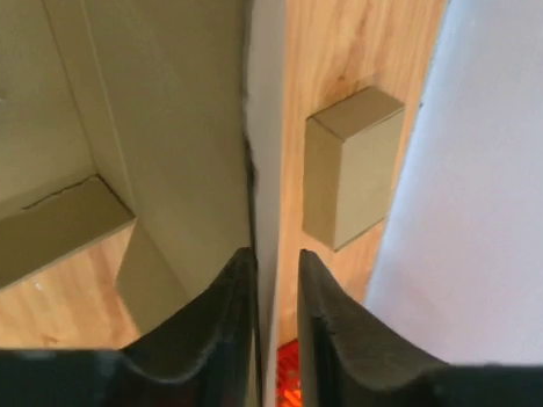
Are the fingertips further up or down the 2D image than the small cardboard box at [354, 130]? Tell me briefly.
In the 2D image, the fingertips appear further down.
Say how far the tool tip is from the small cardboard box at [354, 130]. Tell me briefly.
The distance from the fingertips to the small cardboard box at [354, 130] is 38.2 centimeters.
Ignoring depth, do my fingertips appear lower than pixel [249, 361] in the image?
No.
